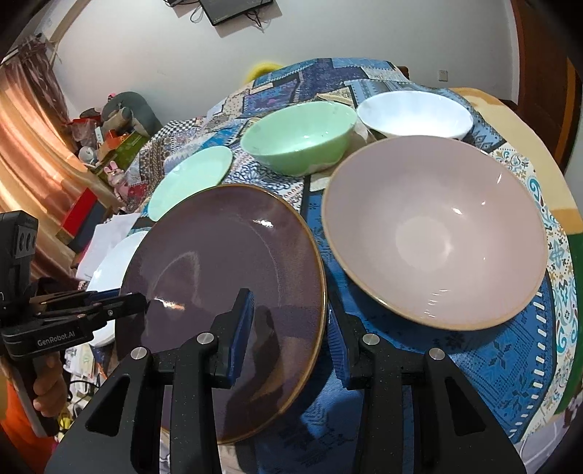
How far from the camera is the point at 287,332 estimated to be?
111 mm

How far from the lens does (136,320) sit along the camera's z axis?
0.165 m

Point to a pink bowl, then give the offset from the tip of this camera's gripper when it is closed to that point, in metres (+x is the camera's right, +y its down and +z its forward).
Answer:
(436, 233), offset (0.116, -0.043, 0.017)

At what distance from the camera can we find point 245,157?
12.32 inches

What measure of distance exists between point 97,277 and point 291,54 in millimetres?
1515

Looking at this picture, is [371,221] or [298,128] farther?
[298,128]

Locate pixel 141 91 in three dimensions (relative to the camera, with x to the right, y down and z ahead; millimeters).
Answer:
(-1094, -1151, 1164)

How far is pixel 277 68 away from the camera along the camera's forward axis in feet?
3.738

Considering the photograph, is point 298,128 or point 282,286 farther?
point 298,128

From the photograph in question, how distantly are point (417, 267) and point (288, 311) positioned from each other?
9.5cm

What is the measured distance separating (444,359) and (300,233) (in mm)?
103

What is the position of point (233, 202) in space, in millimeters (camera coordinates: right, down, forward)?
(-42, -32, 178)

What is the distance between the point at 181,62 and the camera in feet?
3.425

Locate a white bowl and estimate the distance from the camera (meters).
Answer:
[412,112], 0.236 meters

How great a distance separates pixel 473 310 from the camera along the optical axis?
8.2 centimetres

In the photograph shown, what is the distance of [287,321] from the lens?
0.116 meters

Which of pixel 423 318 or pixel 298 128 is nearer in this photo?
pixel 423 318

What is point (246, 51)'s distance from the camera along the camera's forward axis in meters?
1.037

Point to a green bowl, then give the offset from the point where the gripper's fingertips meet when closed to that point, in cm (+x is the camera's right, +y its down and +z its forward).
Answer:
(299, 142), offset (1.9, -17.8, 16.9)

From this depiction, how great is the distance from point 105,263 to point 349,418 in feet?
1.362
